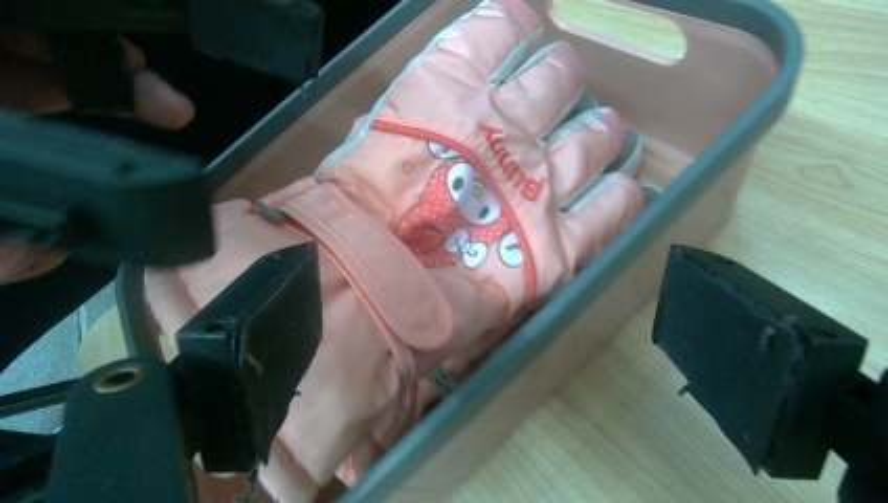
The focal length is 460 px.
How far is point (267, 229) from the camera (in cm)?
13.4
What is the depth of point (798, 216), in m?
0.203
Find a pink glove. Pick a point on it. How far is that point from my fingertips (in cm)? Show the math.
Where the fingertips would meet: at (479, 277), depth ≈ 11.2 cm
Pink glove: at (457, 208), depth ≈ 15.6 cm
Forward = object depth − fingertip depth = 15.6 − 11.2 = 4.4 cm
Right of the fingertips ≈ -0.4 cm
Down from the fingertips ≈ -2.1 cm
Total distance = √(forward² + right² + down²) = √(4.4² + (-0.4)² + (-2.1)²) = 4.9 cm
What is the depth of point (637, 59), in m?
0.219
